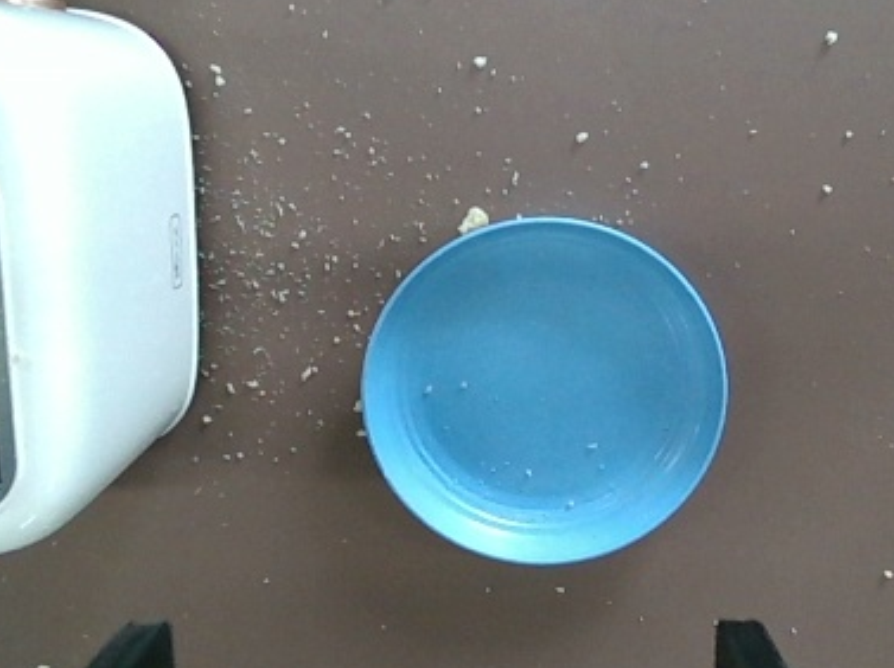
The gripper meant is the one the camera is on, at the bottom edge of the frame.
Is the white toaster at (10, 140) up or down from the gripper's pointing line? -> up
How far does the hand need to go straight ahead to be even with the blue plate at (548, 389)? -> 35.2 centimetres
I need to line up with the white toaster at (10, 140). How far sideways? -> 16.9 centimetres left
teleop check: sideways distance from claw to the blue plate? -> 3.4 centimetres right
